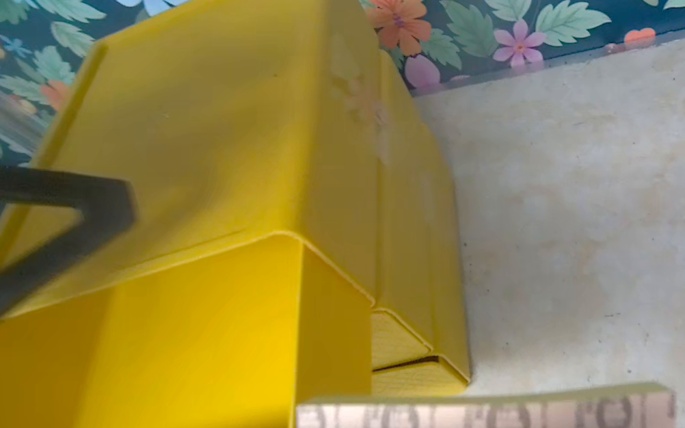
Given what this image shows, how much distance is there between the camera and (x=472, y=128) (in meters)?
0.476

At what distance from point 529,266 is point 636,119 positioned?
0.169 m

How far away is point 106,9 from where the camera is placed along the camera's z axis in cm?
63.1

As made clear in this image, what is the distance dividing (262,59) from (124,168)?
8.9 cm

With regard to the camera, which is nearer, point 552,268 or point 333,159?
point 333,159

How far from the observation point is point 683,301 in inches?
10.98

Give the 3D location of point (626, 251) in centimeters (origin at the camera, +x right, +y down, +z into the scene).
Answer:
(22.5, 2.8, 32.0)

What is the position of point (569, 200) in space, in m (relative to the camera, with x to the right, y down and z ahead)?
(0.200, -0.012, 0.371)

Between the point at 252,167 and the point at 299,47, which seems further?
the point at 299,47

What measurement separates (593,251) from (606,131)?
0.121 meters

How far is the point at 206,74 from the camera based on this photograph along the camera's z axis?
0.962ft

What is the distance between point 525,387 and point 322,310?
19.7 centimetres

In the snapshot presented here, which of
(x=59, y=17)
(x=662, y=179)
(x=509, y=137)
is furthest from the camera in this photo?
(x=59, y=17)

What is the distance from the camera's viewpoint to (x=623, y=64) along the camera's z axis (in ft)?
1.354

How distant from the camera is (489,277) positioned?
14.80 inches

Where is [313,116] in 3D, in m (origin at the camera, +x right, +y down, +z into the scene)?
(-0.011, -0.043, 0.234)

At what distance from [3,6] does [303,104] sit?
1.919ft

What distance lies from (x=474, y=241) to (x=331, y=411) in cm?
34.5

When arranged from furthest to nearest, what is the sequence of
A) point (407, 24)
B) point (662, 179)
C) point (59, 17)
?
point (59, 17), point (407, 24), point (662, 179)

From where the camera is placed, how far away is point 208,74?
0.291m

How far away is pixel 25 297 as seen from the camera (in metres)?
0.174

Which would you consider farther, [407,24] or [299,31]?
[407,24]

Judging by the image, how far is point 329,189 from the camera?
0.749 ft
